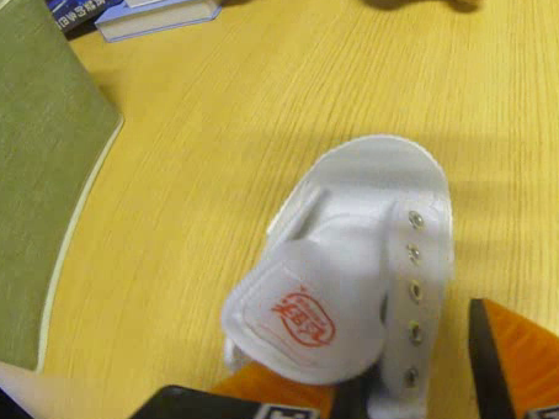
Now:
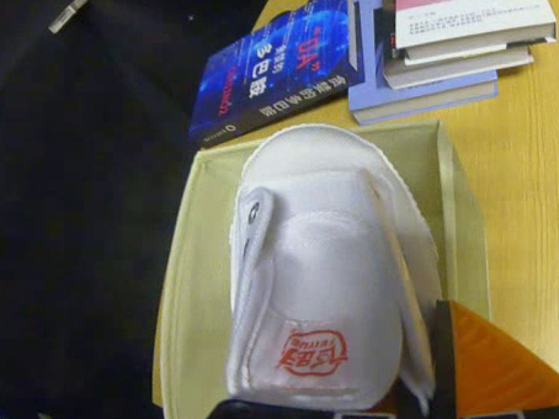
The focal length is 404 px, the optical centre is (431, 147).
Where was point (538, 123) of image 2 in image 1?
[226, 45]
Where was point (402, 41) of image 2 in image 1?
out of view
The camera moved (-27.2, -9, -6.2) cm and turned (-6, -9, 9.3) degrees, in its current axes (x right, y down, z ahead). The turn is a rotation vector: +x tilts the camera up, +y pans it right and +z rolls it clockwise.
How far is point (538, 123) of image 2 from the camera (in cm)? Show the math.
Match in image 1: (226, 45)
Lens distortion: too large to triangulate
Estimated depth ~ 41.6 cm
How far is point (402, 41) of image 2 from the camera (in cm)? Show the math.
Match in image 1: out of view, so can't triangulate
Estimated depth ~ 38.3 cm
